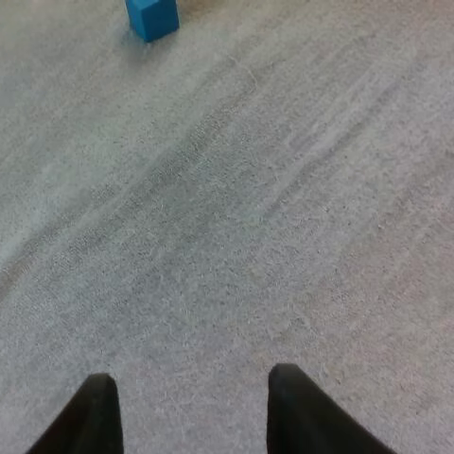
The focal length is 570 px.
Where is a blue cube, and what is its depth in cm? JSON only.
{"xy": [154, 18], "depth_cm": 56.8}
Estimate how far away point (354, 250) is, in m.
0.435
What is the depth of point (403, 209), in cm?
44.6
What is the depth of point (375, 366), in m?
0.389
